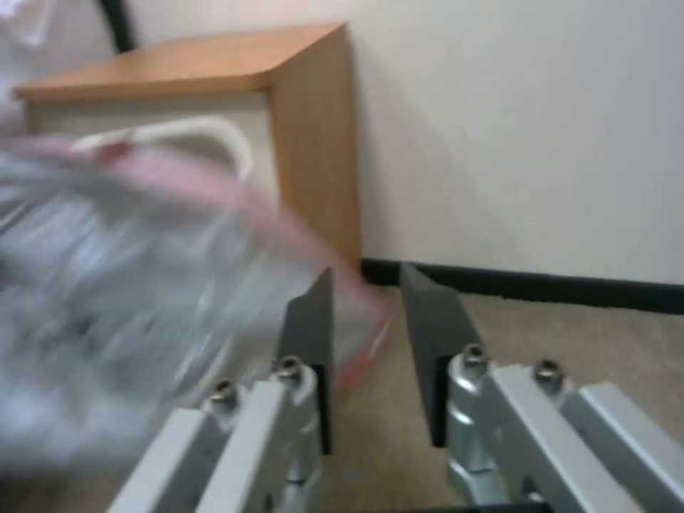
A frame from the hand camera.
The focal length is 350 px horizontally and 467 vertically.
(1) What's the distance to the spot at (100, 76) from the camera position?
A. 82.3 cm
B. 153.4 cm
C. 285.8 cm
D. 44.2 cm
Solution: D
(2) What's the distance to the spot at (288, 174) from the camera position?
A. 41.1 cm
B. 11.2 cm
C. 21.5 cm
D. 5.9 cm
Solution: A
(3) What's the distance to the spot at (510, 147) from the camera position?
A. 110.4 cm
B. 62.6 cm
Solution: B
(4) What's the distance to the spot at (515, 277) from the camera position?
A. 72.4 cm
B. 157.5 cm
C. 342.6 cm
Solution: A
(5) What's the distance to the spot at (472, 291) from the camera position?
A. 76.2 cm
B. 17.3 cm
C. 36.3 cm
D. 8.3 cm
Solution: A
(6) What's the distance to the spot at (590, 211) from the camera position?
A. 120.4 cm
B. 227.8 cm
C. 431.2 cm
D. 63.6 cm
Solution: D
